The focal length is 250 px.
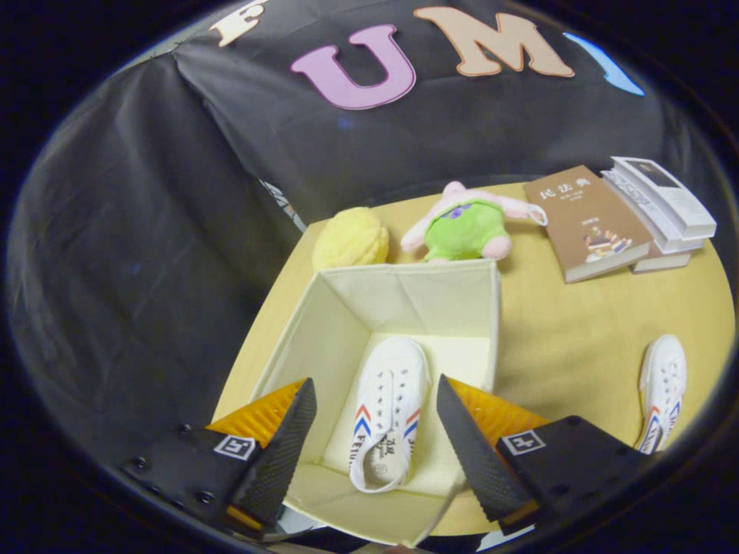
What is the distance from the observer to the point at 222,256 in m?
0.642

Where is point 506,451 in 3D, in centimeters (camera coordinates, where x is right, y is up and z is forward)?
(4.6, -6.7, 5.6)

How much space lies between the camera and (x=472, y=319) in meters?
0.267

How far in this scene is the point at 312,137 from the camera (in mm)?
633

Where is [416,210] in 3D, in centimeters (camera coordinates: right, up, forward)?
(11.3, 19.0, 59.8)

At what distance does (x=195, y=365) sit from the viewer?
51.0cm

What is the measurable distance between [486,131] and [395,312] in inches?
23.82

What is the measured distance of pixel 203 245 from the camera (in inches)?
23.25

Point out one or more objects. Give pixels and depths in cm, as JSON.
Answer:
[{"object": "box", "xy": [412, 295], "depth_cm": 26.9}]

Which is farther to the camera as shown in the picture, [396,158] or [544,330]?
[396,158]

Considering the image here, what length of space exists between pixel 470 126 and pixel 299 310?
25.91 inches

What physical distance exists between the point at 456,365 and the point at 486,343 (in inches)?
1.95

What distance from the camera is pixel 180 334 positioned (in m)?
0.496

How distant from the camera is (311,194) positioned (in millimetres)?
802

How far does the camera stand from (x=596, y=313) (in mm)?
241

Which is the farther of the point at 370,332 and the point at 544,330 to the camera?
the point at 370,332

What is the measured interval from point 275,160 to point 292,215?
0.262m

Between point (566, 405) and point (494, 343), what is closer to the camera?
point (494, 343)
